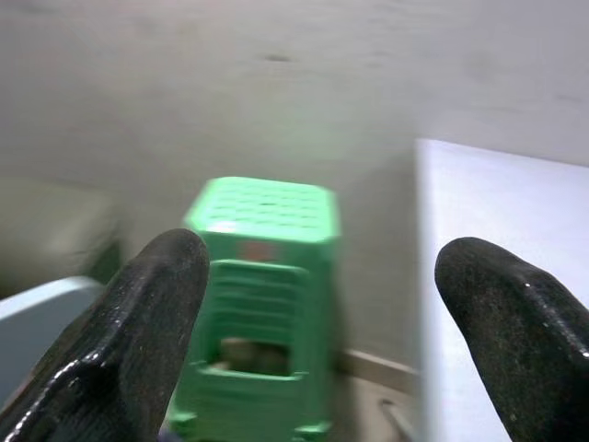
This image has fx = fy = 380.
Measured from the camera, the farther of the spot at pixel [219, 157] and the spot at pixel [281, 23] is the spot at pixel [219, 157].
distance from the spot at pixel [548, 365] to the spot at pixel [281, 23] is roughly 85.9cm
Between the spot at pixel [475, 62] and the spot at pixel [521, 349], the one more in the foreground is the spot at pixel [521, 349].
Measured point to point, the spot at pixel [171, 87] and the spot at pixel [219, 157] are 20.0cm apart.
